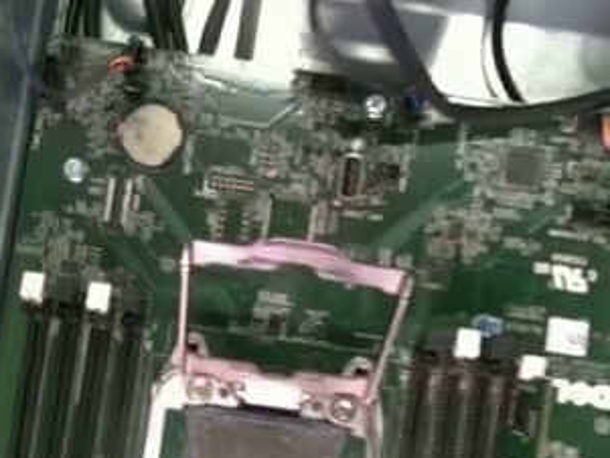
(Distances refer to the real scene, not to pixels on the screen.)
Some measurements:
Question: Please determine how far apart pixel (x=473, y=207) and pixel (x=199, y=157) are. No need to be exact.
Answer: 4 in

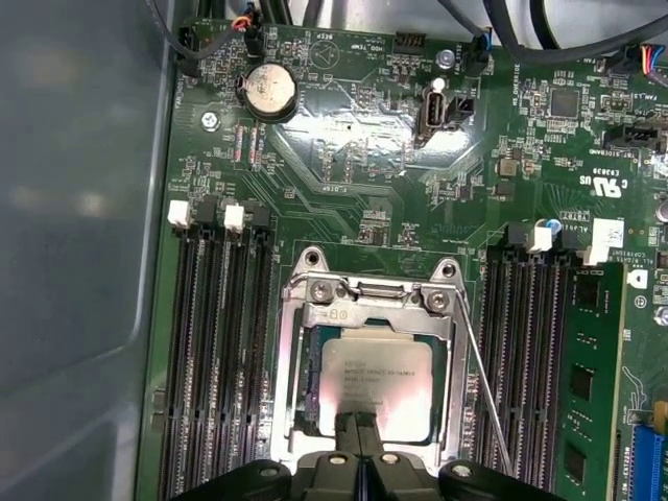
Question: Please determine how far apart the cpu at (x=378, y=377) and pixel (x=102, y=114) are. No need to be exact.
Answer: 5 in

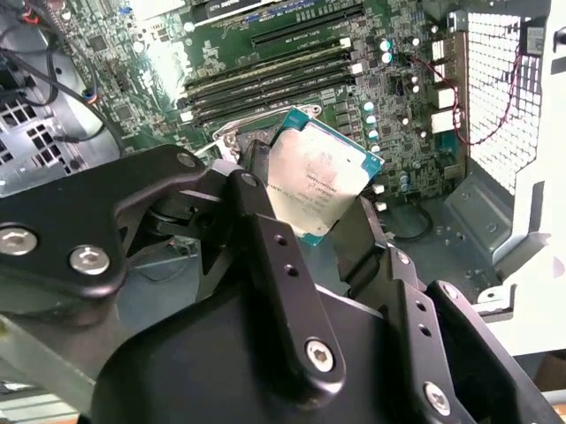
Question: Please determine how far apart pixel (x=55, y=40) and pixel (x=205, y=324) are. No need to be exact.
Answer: 13 in

